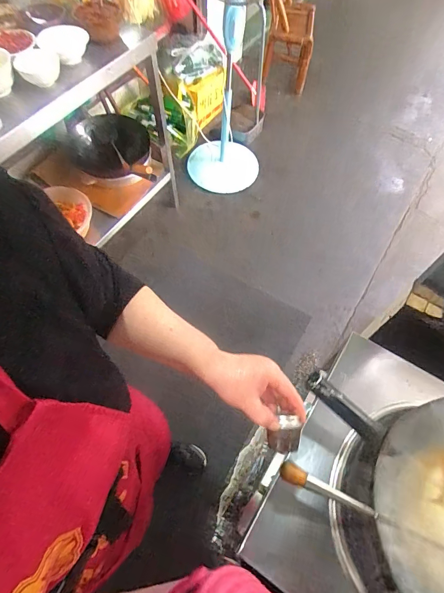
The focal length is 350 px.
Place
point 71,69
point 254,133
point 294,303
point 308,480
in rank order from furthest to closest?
point 254,133 > point 294,303 > point 71,69 > point 308,480

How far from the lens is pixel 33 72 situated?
951 mm

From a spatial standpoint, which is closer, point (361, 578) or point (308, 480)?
point (308, 480)

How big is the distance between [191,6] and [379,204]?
4.745 feet

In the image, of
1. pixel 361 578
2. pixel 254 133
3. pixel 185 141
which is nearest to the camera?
pixel 361 578

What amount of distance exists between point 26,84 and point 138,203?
1.979ft

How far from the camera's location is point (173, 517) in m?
1.185

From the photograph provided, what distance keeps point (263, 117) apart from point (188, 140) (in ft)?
1.782

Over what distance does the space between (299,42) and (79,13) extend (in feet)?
4.514

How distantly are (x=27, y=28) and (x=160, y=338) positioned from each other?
1.203 metres

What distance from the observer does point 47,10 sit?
113.4 cm

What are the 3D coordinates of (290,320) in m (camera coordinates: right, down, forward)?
(0.330, 0.116, 1.668)

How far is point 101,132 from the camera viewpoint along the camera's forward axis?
1.613m

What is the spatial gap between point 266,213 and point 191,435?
50.69 inches

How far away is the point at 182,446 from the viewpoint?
129.8 cm

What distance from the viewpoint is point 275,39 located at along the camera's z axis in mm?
2083

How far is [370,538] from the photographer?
55.2 centimetres

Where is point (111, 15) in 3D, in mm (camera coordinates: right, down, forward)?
(-345, -872, 1082)

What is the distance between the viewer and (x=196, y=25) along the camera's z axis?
194.9cm

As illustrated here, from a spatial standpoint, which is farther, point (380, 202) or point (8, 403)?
point (380, 202)

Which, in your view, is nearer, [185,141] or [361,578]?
[361,578]

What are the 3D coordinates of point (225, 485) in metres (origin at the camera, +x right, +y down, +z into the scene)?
(0.013, 0.671, 1.239)

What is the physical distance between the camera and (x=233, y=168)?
1.959 meters
